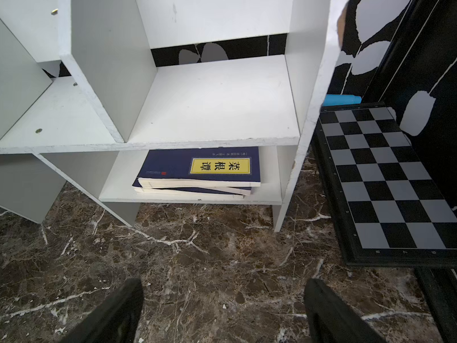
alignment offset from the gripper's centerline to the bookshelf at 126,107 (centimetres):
left: 10.5, up: 5.7
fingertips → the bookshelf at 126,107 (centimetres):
19.8
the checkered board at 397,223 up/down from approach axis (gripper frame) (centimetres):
down: 12.4
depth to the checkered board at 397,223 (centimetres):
32.6
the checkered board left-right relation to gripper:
right
